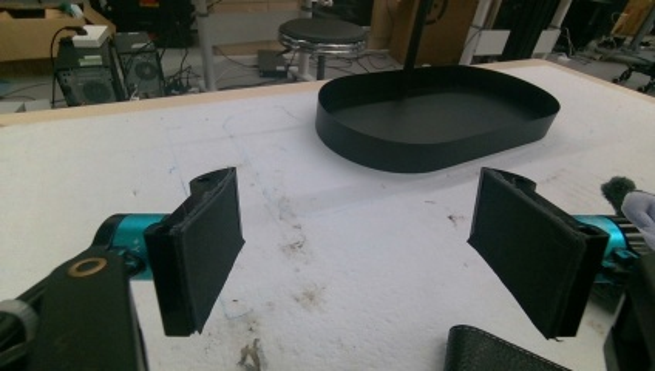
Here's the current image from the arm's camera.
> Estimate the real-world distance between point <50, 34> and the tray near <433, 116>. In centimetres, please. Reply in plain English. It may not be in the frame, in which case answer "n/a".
The distance of point <50, 34> from the tray near <433, 116> is about 215.8 cm.
